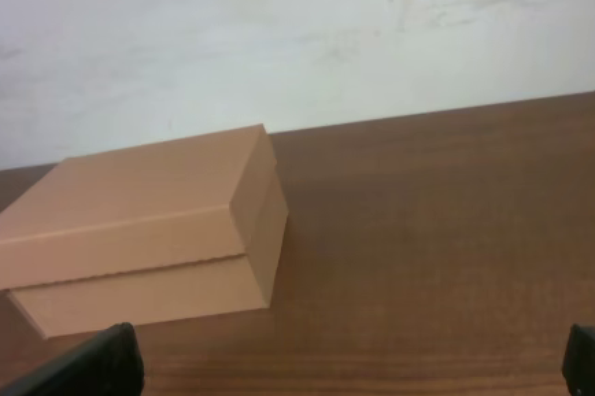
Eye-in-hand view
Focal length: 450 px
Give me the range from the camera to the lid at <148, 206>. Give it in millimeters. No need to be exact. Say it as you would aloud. three hundred eight millimetres
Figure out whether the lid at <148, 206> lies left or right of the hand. left
